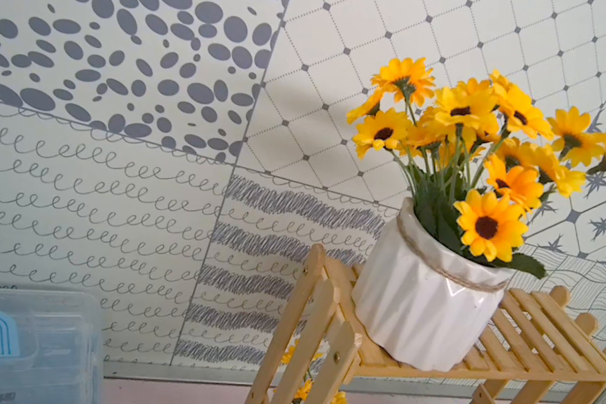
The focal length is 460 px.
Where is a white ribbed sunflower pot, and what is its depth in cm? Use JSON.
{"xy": [427, 298], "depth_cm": 28.4}
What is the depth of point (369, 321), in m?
0.310
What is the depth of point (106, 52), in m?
0.396
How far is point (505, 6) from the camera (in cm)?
47.9
